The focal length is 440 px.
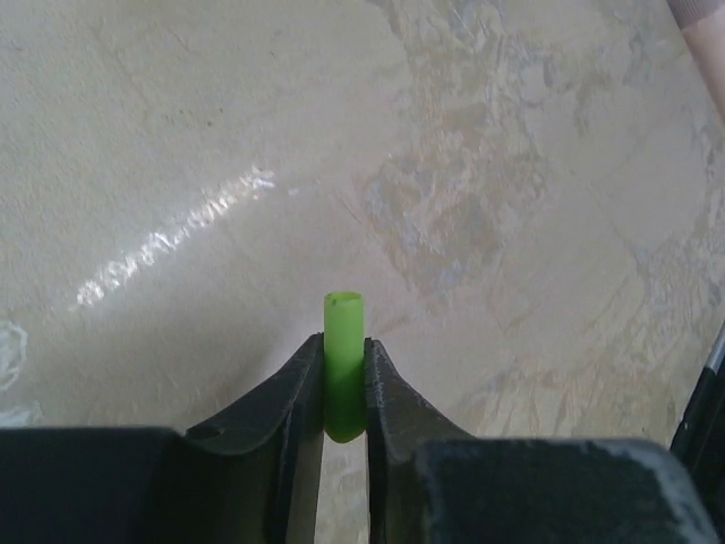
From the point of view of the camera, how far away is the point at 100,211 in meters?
0.17

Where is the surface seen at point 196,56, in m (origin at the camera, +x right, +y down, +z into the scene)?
(-0.075, -0.095, 0.189)

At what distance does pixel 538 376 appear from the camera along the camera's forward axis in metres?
0.27

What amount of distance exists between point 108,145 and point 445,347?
180 millimetres

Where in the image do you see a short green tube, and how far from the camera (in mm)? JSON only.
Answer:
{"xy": [343, 323], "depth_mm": 119}

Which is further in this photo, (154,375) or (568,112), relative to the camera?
(568,112)

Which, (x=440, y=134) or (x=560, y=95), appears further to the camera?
(x=560, y=95)

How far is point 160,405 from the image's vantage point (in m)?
0.17

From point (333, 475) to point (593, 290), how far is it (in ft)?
0.71

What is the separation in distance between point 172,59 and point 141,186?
5.7 cm

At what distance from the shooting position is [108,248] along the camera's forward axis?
0.17 metres

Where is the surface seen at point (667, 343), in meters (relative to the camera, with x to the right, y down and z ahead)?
(0.234, 0.053, 0.343)

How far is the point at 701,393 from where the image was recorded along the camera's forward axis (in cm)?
35.3

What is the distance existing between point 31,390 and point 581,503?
0.18m

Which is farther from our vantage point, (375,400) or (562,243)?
(562,243)

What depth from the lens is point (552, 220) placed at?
0.29 m

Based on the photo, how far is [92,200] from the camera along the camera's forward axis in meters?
0.16

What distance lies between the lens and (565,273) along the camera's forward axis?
291mm
